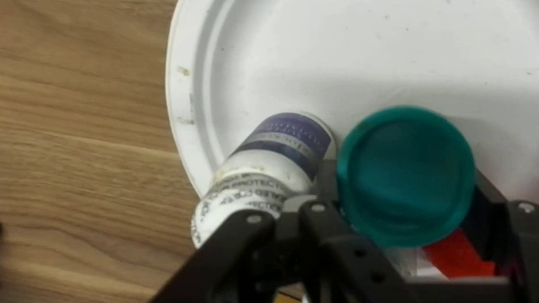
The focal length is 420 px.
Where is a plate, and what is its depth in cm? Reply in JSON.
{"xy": [437, 19], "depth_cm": 19.1}
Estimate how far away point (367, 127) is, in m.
0.149
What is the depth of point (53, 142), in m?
0.255
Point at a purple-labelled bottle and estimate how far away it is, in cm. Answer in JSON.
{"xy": [291, 143], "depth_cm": 16.7}
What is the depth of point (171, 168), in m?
0.247
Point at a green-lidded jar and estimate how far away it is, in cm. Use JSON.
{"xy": [407, 171], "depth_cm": 15.0}
